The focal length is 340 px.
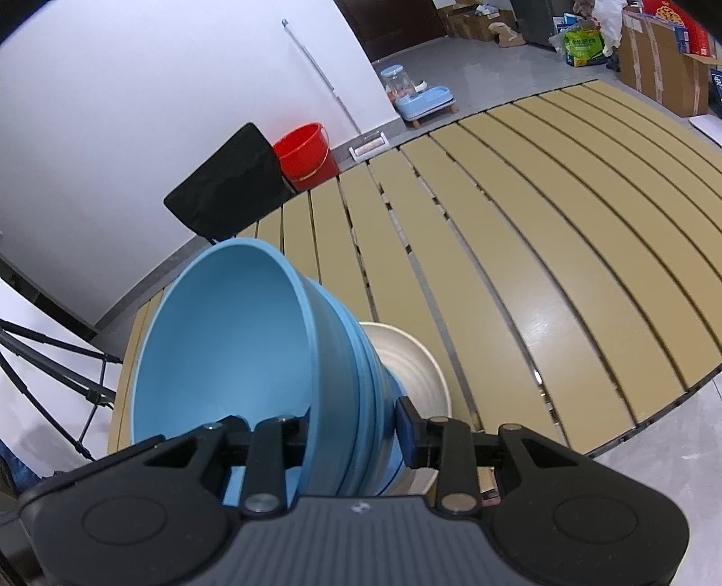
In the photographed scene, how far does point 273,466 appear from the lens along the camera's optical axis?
0.07 m

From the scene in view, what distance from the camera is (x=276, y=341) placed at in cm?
18.2

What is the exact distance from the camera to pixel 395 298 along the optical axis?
13.87 inches

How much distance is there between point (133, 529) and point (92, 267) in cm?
270.5

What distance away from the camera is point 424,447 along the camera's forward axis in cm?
9.7

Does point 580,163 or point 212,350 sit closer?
point 212,350

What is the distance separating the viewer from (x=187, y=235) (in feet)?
6.12

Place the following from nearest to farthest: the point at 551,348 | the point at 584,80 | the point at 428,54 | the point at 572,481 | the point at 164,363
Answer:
the point at 572,481
the point at 164,363
the point at 551,348
the point at 584,80
the point at 428,54

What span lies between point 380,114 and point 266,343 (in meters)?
1.70

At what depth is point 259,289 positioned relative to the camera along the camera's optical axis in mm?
169

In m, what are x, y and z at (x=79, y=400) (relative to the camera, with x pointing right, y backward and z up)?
(-0.975, -0.821, -0.260)

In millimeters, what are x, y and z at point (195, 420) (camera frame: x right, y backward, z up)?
(-98, -173, -56)

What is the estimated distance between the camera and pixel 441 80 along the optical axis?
1.83 metres

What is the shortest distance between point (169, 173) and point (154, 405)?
189.4 cm

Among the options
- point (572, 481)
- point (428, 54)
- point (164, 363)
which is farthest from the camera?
point (428, 54)

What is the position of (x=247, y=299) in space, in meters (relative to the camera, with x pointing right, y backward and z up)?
(-0.062, -0.172, 0.014)

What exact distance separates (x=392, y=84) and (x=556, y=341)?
167.8cm

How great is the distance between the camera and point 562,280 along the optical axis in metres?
0.27

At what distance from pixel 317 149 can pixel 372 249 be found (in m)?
1.19

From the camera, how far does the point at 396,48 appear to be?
2735 millimetres

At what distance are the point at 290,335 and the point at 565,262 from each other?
0.26 m

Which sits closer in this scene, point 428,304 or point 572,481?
point 572,481

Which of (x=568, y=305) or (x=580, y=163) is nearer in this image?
(x=568, y=305)
